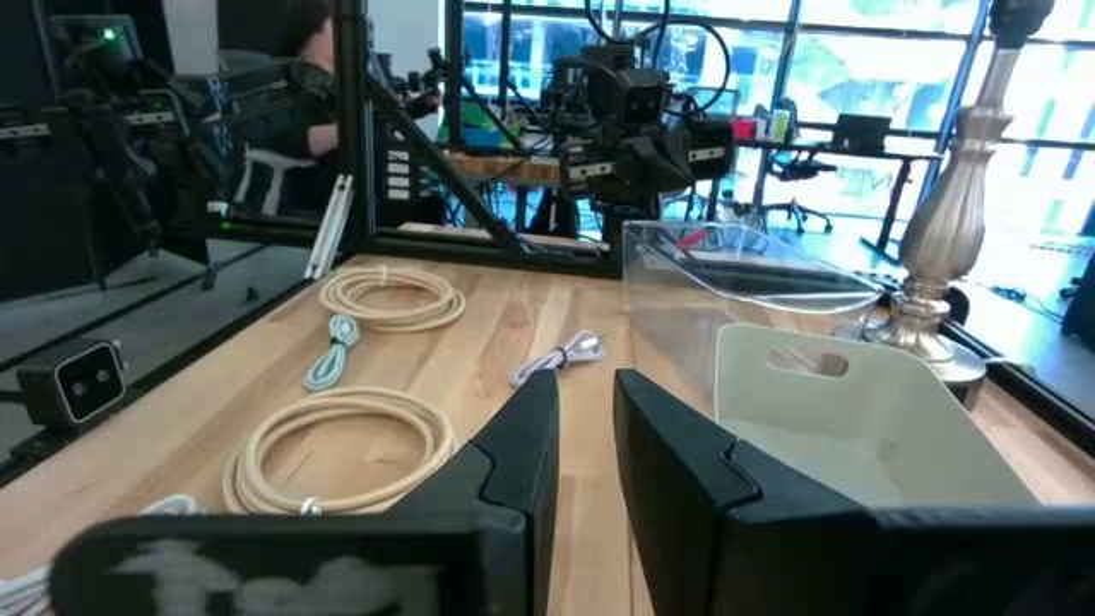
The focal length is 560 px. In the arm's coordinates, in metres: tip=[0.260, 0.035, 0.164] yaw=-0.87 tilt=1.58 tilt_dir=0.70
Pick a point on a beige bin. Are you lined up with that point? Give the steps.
Beige bin: at (842, 404)
Going straight down, the gripper lands: below the picture
Error right in the picture ≈ 0.216 m
Error up in the picture ≈ 0.264 m
Picture right, in the arm's axes = (cos(yaw), sin(yaw)) = (cos(-0.87), sin(-0.87)) = (0.645, -0.764)
Picture up, in the arm's axes = (-sin(yaw), cos(yaw)) = (0.764, 0.645)
Move = error right × picture right + error up × picture up = 0.216 × (0.645, -0.764) + 0.264 × (0.764, 0.645) = (0.341, 0.005) m
New position = tip + move = (0.260, 0.035) + (0.341, 0.005) = (0.601, 0.040) m
Length of the move = √(0.341² + 0.005²) = 0.341 m
Lined up (within 0.02 m)? 0.341 ≥ 0.02, so no
